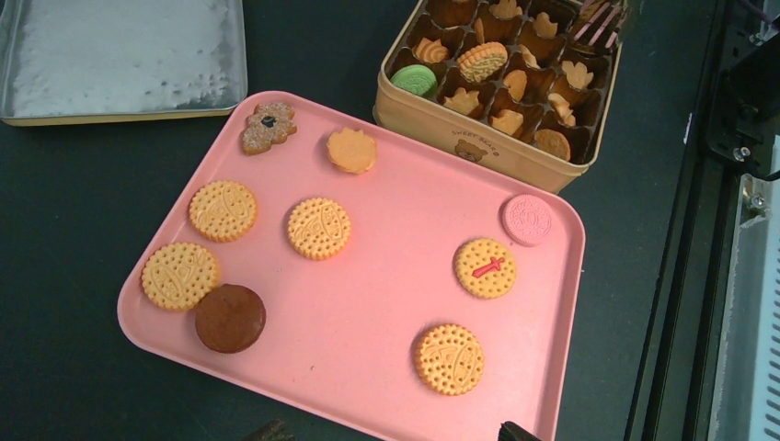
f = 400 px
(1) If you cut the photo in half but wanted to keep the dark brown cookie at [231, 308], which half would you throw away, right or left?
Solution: right
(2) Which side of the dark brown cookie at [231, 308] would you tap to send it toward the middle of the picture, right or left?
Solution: left
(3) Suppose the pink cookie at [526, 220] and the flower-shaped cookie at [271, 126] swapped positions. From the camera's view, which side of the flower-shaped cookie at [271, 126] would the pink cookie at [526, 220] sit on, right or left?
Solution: left
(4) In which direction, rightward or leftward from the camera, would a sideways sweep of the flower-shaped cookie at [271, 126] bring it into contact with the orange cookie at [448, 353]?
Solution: rightward
